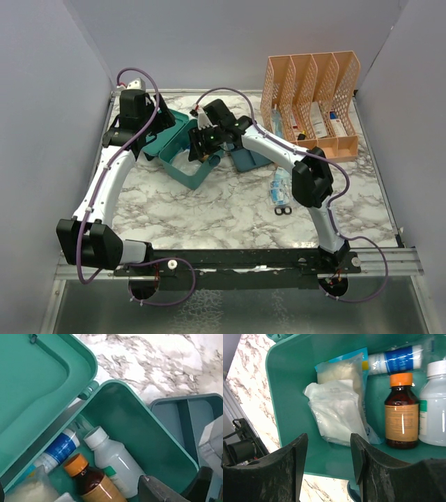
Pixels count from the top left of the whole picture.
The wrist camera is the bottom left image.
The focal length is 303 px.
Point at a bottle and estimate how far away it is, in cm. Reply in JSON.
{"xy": [101, 497], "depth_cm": 37.1}
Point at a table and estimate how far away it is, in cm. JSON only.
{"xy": [159, 334], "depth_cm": 48.9}
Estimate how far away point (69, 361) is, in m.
0.31
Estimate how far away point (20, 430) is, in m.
0.28
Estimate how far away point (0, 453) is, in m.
0.27
